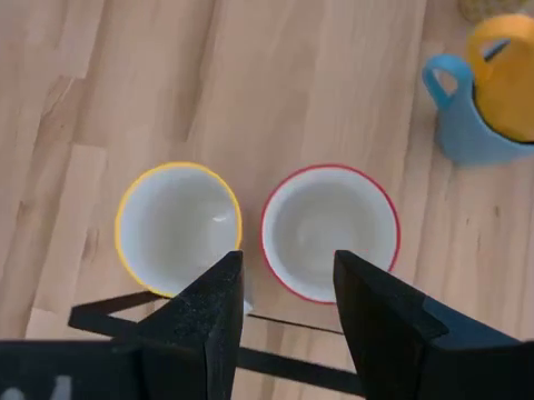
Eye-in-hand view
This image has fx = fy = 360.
<question>Panning which way, right or left, would bring the yellow-rimmed patterned mug at [178, 218] through the centre of the view before it exits?</question>
<answer>left</answer>
<question>Which border of the frame, left or right, lies nearest the blue mug at [473, 145]?</question>
<answer>right</answer>
<question>To keep clear of the blue mug at [473, 145], which way should the gripper head, right or left, from the camera's view?</question>
<answer>left</answer>
<question>Tap the yellow-rimmed patterned mug at [178, 218] on its right side, camera view. Does the yellow-rimmed patterned mug at [178, 218] end up farther or closer, relative to the red-rimmed white mug at [312, 221]?</question>
<answer>farther</answer>
